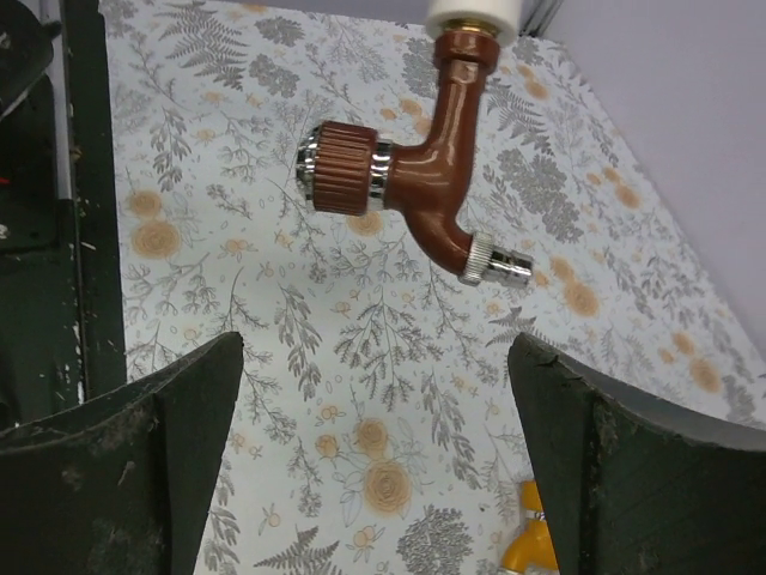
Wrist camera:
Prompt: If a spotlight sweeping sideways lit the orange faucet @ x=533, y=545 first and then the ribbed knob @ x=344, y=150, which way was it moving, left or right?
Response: Left.

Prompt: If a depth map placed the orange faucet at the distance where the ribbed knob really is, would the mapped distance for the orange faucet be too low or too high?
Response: Too low.

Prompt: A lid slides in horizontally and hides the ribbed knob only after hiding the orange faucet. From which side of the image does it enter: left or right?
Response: Right.

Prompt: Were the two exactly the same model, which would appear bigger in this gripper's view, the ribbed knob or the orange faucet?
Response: The ribbed knob.

